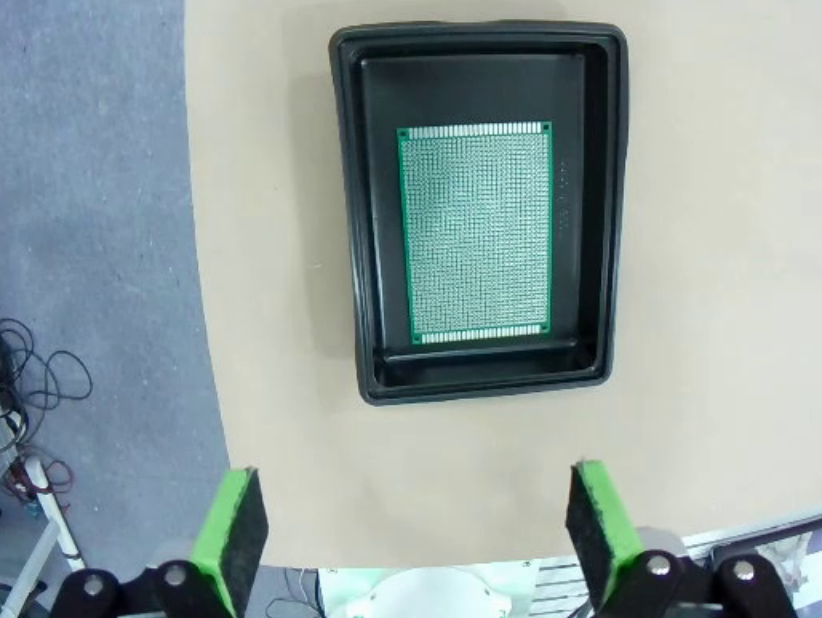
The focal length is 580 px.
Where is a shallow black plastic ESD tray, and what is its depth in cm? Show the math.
Location: (403, 76)
Edge pixels: (349, 216), (620, 197)
Size in pixels = √((620 - 349)² + (216 - 197)²) = 272 px
Physical size ≈ 13.3 cm
Distance = focal length × physical size / size in pixels = 580 × 13.3 / 272 = 28.4 cm
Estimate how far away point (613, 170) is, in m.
0.265
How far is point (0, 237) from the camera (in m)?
1.132
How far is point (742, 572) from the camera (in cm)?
9.0
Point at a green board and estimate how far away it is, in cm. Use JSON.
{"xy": [474, 180], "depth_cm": 29.0}
